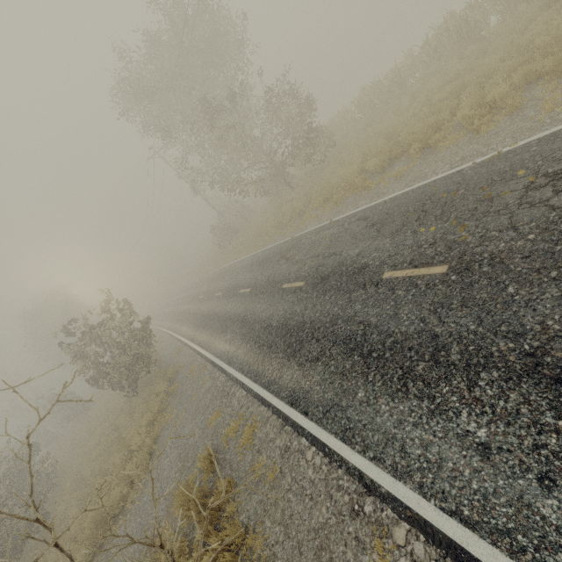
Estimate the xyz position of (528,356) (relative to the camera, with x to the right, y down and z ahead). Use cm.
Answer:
(297, 91, 338)

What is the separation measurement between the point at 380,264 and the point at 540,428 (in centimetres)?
444

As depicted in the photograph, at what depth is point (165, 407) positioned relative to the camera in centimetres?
1300

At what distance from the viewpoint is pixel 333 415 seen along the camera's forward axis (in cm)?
512

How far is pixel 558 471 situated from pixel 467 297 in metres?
2.44

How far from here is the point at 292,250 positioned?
43.0ft

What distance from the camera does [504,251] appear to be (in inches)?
179

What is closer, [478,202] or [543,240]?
[543,240]

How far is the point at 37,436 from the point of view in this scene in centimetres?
3269

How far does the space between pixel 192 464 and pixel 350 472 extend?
224 inches

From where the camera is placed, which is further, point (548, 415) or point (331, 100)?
point (331, 100)

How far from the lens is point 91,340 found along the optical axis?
16.5 metres

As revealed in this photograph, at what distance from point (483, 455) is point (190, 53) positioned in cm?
2205

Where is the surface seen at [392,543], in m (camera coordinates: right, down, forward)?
(1.35, 3.18, 3.40)

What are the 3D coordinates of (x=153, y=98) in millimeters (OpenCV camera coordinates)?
(-7580, -10811, 16672)

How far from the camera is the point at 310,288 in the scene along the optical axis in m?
8.99

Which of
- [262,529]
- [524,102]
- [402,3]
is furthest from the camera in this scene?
[402,3]

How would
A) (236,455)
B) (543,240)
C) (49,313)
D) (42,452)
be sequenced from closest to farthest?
(543,240), (236,455), (49,313), (42,452)

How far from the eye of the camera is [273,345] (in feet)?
27.9

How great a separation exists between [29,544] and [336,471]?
765 inches

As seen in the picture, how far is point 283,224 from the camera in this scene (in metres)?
18.3

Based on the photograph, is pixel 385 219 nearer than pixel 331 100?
Yes
